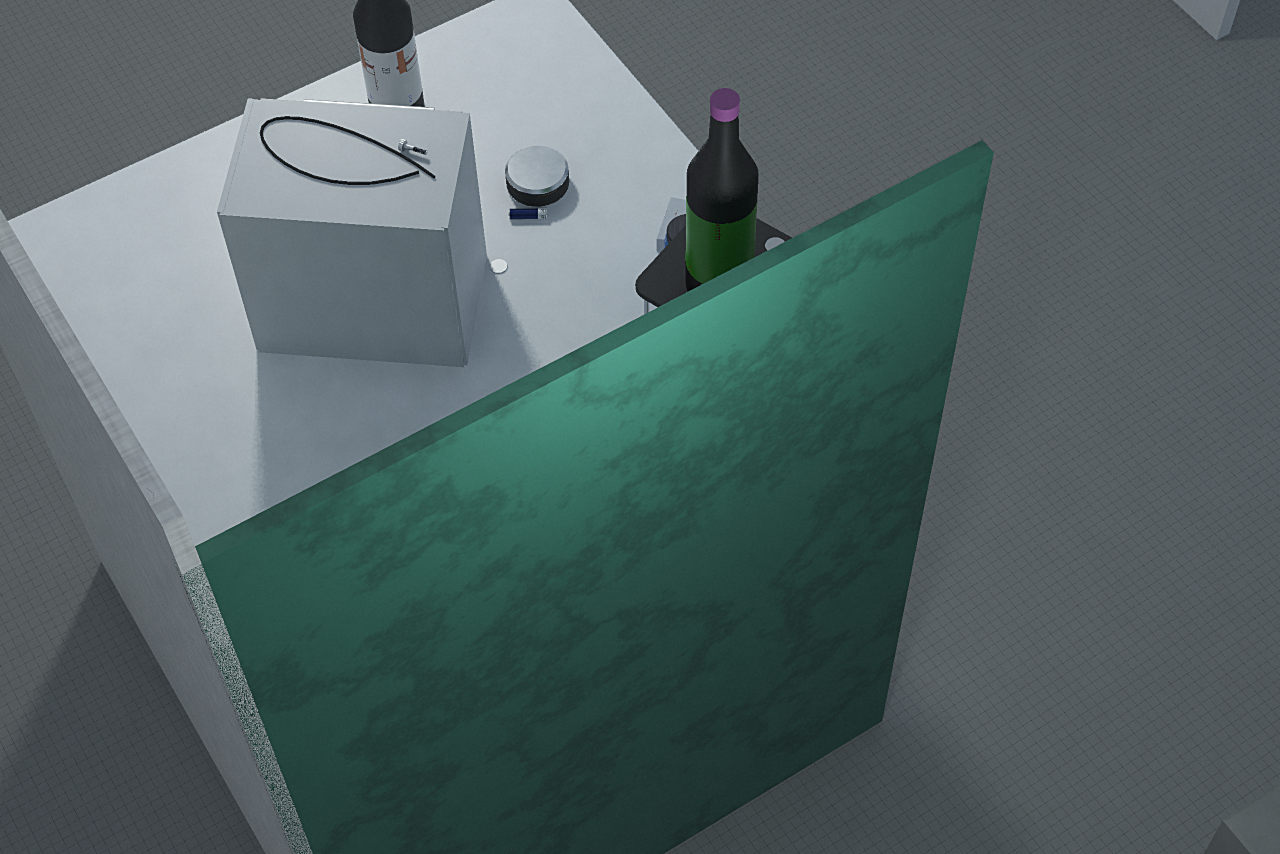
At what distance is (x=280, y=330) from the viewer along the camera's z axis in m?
2.58

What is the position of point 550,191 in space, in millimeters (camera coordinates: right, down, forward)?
(-119, -313, 2727)

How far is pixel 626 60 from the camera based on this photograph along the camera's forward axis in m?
4.07

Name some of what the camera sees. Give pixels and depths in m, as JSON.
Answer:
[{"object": "bottle", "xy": [720, 197], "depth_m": 2.138}]

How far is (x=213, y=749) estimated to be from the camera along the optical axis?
119.88 inches

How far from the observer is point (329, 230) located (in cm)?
240.0

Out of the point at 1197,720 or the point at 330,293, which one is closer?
the point at 330,293

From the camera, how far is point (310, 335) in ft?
8.47

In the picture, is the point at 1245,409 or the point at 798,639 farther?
the point at 1245,409

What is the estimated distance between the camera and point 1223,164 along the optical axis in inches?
153.60

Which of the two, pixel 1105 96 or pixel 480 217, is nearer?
pixel 480 217

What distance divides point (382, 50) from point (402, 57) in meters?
0.03

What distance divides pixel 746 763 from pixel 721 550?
2.268ft

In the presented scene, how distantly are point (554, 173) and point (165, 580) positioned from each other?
87.2 cm

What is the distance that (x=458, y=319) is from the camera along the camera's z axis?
2528 millimetres

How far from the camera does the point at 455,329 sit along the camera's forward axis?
2.54 meters

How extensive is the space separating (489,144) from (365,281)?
418 millimetres

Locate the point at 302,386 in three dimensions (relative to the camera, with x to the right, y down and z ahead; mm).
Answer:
(-426, -51, 2594)
